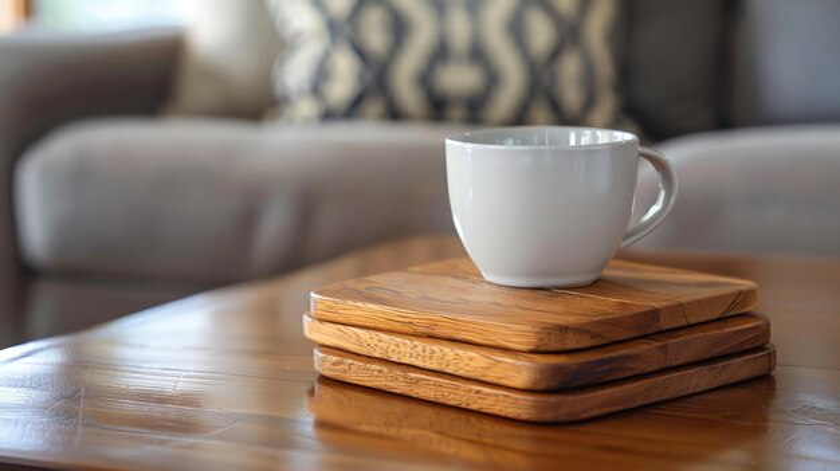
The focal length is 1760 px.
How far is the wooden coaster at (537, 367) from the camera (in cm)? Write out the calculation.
Edge pixels: (305, 338), (769, 338)
Actual size ≈ 19.2 cm
Size in pixels = 769 - 305 = 464 px
Distance = focal length × actual size / size in pixels = 1760 × 19.2 / 464 = 72.8 cm
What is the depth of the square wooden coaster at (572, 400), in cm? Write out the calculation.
Edge pixels: (314, 371), (772, 371)
Actual size ≈ 18.8 cm
Size in pixels = 772 - 314 = 458 px
Distance = focal length × actual size / size in pixels = 1760 × 18.8 / 458 = 72.2 cm
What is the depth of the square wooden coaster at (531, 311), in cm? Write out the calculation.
Edge pixels: (309, 300), (753, 308)
Actual size ≈ 19.1 cm
Size in pixels = √((753 - 309)² + (308 - 300)²) = 444 px
Distance = focal length × actual size / size in pixels = 1760 × 19.1 / 444 = 75.7 cm
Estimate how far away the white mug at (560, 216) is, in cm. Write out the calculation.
Edge pixels: (448, 196), (676, 196)
Actual size ≈ 10.0 cm
Size in pixels = 676 - 448 = 228 px
Distance = focal length × actual size / size in pixels = 1760 × 10.0 / 228 = 77.2 cm
